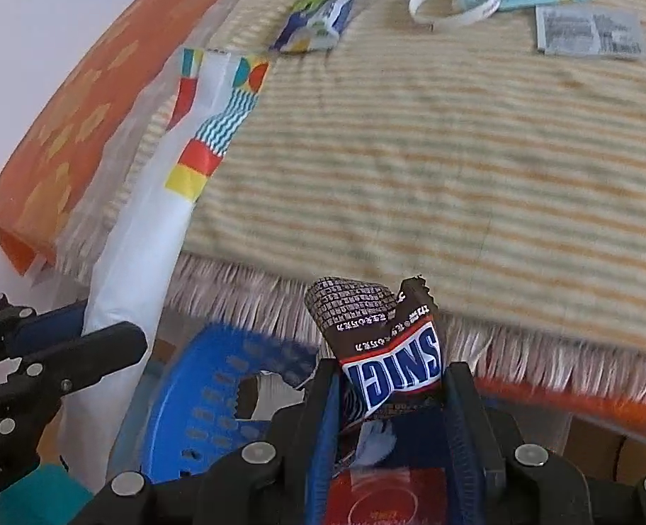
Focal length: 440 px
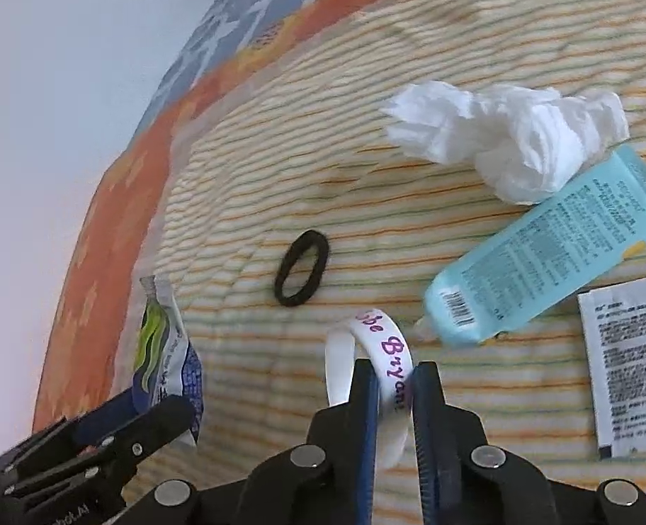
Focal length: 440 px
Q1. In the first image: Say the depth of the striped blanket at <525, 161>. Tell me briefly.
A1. Close to 20.2 cm.

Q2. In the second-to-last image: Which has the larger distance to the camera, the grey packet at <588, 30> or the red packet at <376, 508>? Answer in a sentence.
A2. The red packet is the more distant one.

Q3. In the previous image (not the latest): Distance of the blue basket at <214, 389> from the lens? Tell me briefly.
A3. Approximately 33.8 cm.

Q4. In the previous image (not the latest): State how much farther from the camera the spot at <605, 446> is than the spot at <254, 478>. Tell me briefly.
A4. 28.5 cm more distance.

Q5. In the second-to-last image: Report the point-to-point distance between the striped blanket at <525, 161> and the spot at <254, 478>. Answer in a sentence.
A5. They're about 19.7 cm apart.

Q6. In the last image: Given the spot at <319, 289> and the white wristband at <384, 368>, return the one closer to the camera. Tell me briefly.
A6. The white wristband at <384, 368>, by the look of it.

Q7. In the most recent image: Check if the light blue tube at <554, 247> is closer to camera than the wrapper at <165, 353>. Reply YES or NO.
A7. YES

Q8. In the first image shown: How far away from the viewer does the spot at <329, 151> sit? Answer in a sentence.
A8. The camera is 25.9 cm from the spot at <329, 151>.

